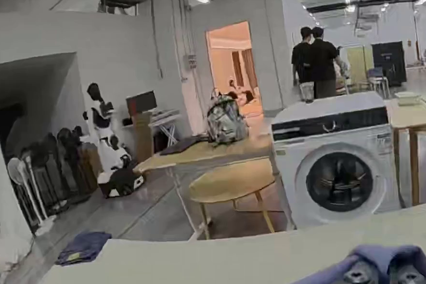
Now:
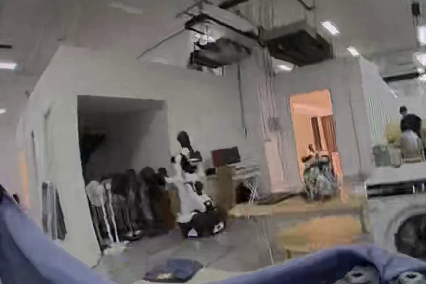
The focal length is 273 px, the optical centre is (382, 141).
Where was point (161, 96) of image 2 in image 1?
[72, 47]
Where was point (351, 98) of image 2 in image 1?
[271, 31]
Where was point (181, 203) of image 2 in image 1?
[101, 161]
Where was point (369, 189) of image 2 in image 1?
[276, 129]
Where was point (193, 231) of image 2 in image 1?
[114, 191]
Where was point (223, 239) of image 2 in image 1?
[144, 195]
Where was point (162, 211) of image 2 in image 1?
[84, 173]
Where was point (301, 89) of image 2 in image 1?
[219, 22]
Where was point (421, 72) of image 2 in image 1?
[348, 3]
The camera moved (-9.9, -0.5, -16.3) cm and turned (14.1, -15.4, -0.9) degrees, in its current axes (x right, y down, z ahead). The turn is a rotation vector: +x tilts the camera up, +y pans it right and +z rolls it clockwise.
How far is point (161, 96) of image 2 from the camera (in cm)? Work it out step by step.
Match in image 1: (72, 47)
Lens distortion: too large to triangulate
Depth ≈ 402.1 cm
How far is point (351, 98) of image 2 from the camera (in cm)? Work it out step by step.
Match in image 1: (271, 31)
Lens distortion: too large to triangulate
Depth ≈ 653.7 cm
